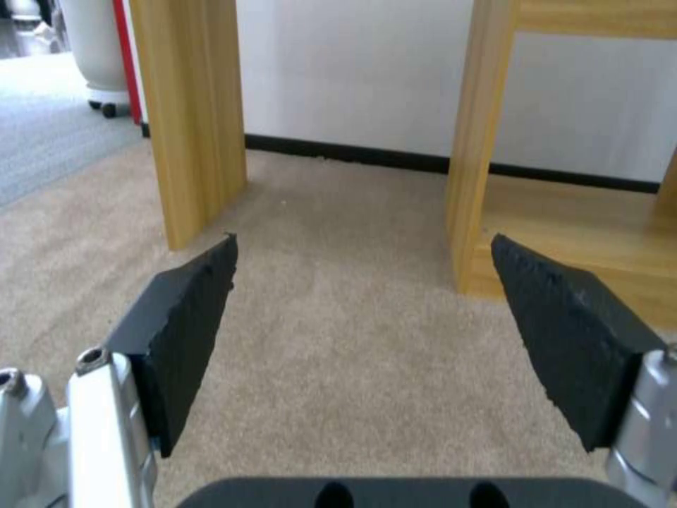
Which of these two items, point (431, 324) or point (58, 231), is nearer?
point (431, 324)

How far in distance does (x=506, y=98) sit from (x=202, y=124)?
940 mm

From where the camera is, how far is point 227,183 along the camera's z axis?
3.291 ft

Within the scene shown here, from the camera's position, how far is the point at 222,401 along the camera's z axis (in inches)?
20.25

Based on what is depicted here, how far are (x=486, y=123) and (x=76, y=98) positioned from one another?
224.7 cm

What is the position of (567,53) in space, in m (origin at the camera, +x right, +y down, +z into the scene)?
(0.706, -0.463, 1.039)

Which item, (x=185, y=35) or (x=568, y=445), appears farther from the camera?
(x=185, y=35)

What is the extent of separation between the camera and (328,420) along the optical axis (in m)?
0.50

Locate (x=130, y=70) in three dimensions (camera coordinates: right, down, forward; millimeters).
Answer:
(-909, -604, 1489)

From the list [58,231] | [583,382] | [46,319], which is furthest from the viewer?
[58,231]

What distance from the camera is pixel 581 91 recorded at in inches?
41.95

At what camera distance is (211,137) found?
889 millimetres

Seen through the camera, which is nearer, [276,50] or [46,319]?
[46,319]

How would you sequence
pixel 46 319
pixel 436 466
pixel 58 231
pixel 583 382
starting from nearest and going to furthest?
pixel 583 382 → pixel 436 466 → pixel 46 319 → pixel 58 231

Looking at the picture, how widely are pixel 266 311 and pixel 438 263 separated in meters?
0.41

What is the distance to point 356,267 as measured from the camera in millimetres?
781

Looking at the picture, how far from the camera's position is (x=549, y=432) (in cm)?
49.1

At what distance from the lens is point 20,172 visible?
3.679 feet

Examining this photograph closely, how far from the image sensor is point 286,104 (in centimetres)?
128.1

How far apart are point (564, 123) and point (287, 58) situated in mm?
955

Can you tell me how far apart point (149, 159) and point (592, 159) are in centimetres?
155.3

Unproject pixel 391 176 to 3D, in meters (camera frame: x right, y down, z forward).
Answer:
(0.188, -0.204, 1.200)

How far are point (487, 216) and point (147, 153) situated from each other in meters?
1.22
